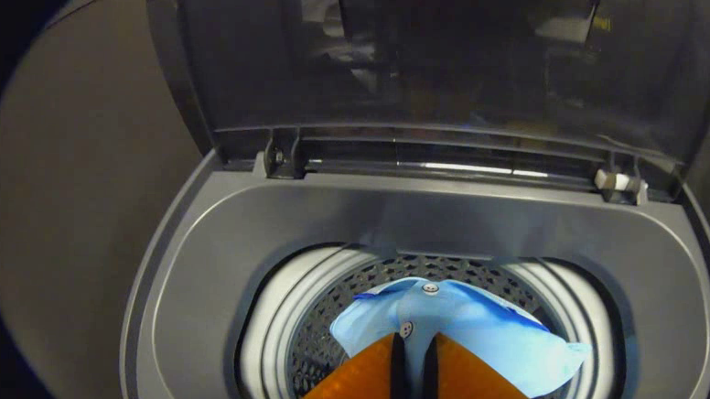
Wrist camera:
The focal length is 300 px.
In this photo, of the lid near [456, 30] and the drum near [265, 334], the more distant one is the drum.
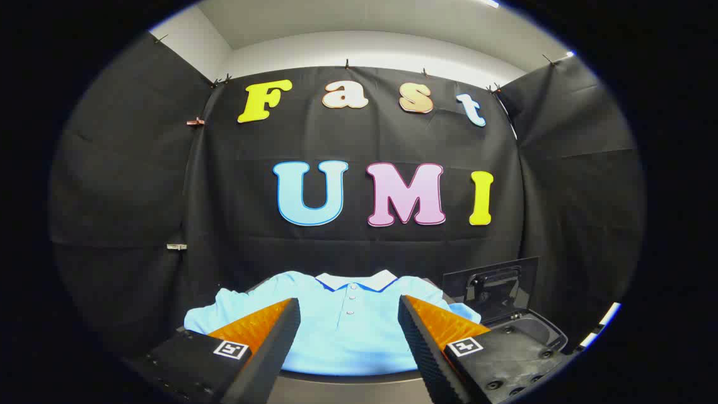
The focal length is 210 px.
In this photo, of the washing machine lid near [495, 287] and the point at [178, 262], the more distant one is the point at [178, 262].
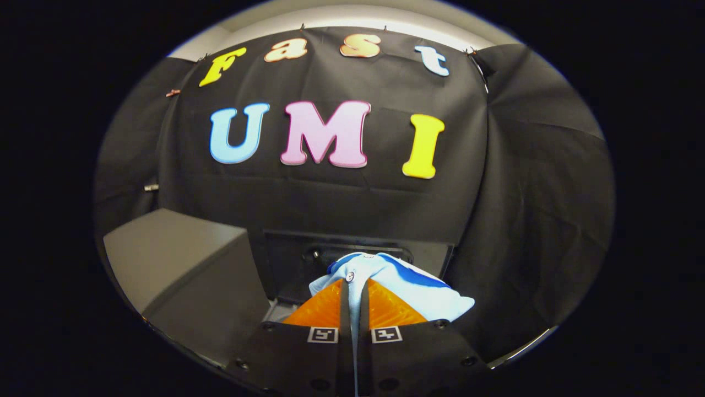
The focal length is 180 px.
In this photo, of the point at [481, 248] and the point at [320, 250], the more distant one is the point at [481, 248].
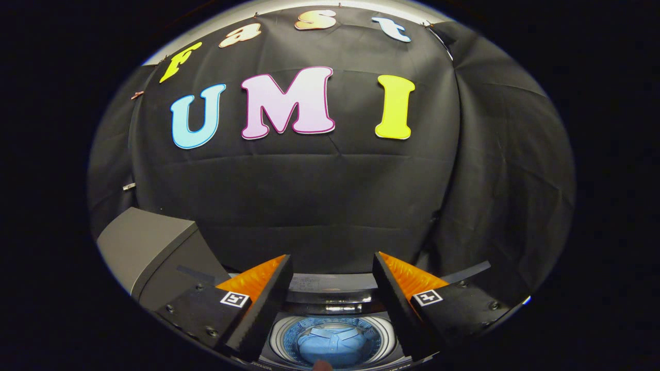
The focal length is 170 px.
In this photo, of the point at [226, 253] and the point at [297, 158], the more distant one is the point at [226, 253].
